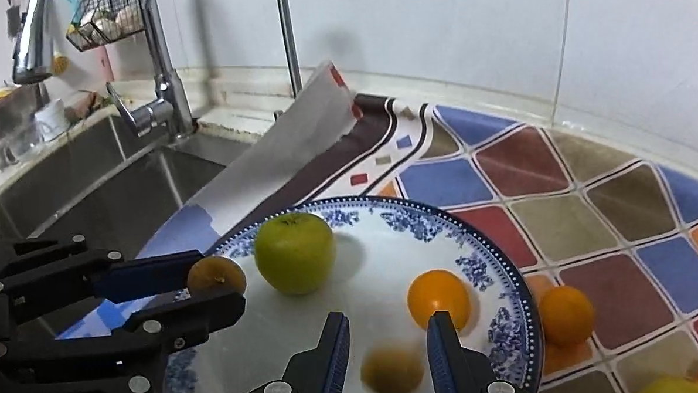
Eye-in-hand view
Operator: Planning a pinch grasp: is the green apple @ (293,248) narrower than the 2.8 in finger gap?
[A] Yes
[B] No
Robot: A
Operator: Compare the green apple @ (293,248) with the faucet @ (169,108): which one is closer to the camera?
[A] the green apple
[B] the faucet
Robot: A
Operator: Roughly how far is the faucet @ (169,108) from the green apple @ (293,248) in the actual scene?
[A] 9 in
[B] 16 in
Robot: B
